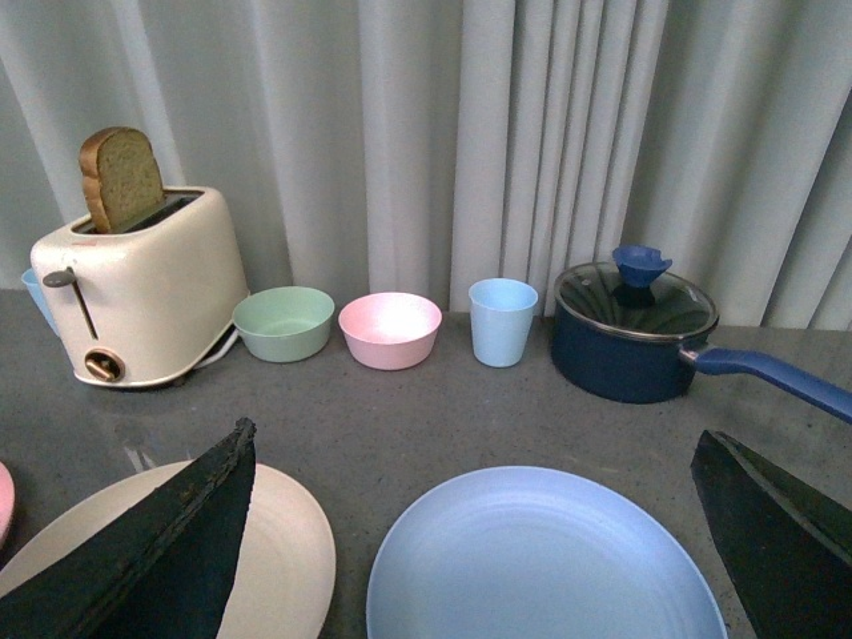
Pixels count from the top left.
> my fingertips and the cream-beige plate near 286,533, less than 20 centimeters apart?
Nope.
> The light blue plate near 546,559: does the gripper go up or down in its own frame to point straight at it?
Down.
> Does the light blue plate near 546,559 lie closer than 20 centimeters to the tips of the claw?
Nope.
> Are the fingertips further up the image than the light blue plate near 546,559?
Yep.
